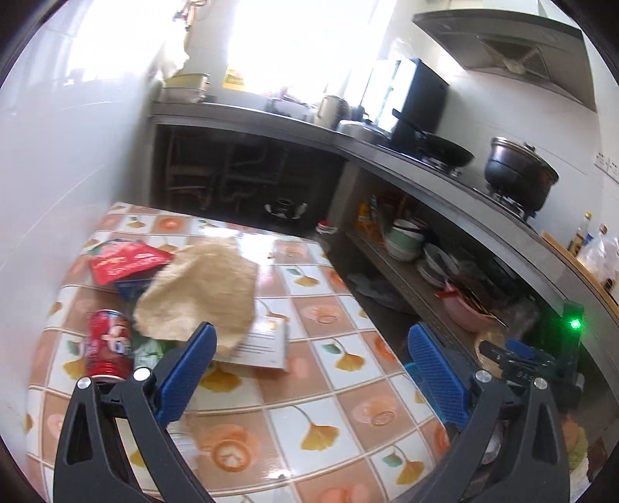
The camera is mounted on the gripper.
1. which one closer to camera, point x=370, y=240 or point x=233, y=371?
Point x=233, y=371.
2. Work out whether point x=325, y=319 or point x=431, y=272 is the more distant one.
Point x=431, y=272.
3. How far is point x=481, y=127 from where the picture was taken? I need it in millimetres. No need to be exact.
868 mm.
4. farther from camera: point x=282, y=303 than point x=254, y=327?
Yes.
